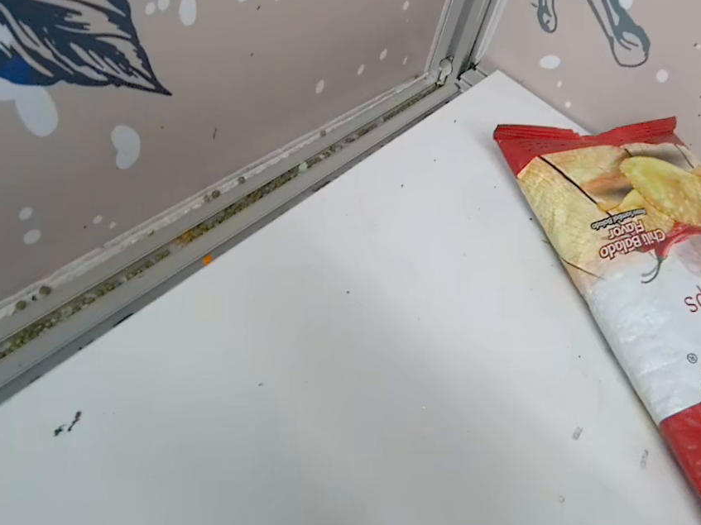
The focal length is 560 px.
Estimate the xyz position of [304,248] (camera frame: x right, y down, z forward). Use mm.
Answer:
(-23, -7, 324)

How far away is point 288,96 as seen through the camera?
0.41m

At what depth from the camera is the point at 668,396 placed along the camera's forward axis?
0.905ft

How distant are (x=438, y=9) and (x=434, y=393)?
14.35 inches

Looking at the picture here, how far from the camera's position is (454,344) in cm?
30.4

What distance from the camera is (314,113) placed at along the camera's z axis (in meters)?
0.45

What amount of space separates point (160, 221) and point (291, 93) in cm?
12.4

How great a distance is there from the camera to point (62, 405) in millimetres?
246

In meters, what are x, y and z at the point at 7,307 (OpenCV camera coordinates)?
(-0.176, 0.022, 0.322)

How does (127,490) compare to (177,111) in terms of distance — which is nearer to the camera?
(127,490)

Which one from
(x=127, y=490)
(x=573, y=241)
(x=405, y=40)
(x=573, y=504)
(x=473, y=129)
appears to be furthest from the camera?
(x=405, y=40)

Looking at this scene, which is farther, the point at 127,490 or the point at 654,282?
the point at 654,282

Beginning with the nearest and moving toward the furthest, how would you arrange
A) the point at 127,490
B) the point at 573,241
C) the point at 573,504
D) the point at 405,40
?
the point at 127,490 → the point at 573,504 → the point at 573,241 → the point at 405,40

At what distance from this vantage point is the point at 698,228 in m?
0.34

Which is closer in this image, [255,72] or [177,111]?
[177,111]

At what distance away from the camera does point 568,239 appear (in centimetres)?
33.6

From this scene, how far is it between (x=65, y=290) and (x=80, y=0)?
0.488 feet

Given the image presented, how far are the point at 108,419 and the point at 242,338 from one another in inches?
2.55

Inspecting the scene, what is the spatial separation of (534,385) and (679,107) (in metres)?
0.31

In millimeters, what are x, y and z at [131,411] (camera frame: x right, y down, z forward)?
(-90, 59, 250)

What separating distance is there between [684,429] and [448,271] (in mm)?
152

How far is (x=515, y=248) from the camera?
0.36m

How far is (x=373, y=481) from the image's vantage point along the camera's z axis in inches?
9.78
